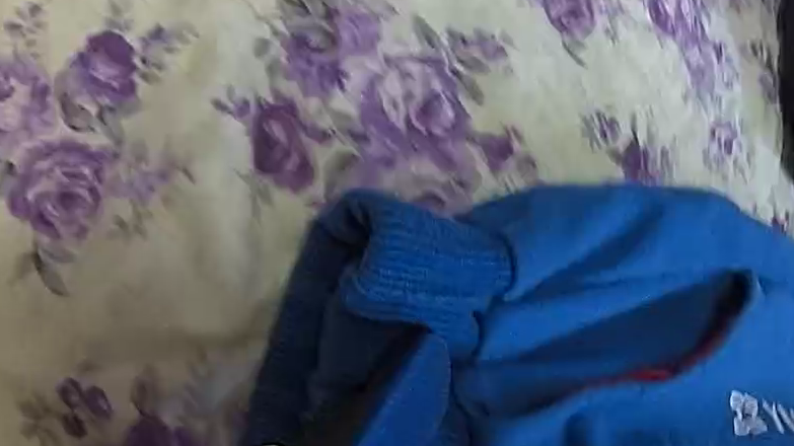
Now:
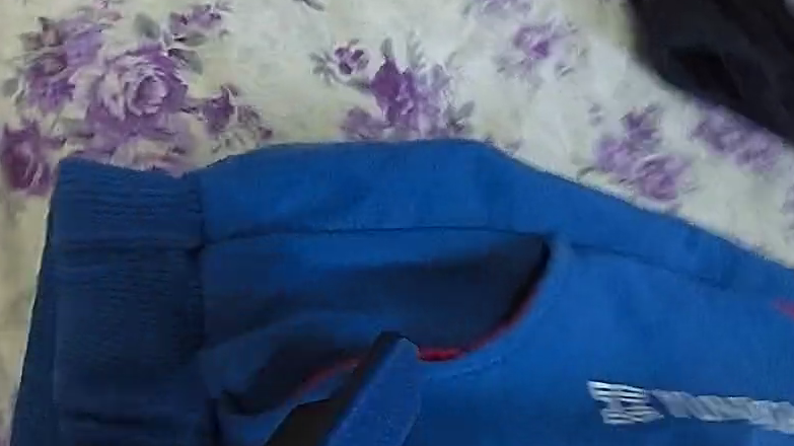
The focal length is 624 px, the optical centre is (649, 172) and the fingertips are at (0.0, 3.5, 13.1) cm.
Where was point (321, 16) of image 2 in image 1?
[584, 74]
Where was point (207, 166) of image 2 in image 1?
[484, 206]
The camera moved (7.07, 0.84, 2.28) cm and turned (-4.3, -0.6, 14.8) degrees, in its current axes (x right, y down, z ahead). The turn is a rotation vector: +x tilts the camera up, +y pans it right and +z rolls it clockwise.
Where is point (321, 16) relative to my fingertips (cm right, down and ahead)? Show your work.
In image 1: (584, 74)
Lens distortion: too large to triangulate
Estimated depth ≈ 16.1 cm
Right of the camera ≈ -9.6 cm
Down from the camera ≈ -4.6 cm
Offset = (right, down, depth) − fingertips = (-9.6, -4.6, 16.1) − (0.0, 3.5, 13.1) = (-9.6, -8.1, 3.0) cm
Between the fingers? no
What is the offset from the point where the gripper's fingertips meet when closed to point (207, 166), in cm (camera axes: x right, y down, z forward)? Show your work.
In image 1: (484, 206)
Lens distortion: too large to triangulate
Estimated depth ≈ 11.2 cm
Right of the camera ≈ -9.7 cm
Down from the camera ≈ -0.1 cm
Offset = (right, down, depth) − fingertips = (-9.7, -0.1, 11.2) − (0.0, 3.5, 13.1) = (-9.7, -3.6, -1.9) cm
Between the fingers? no
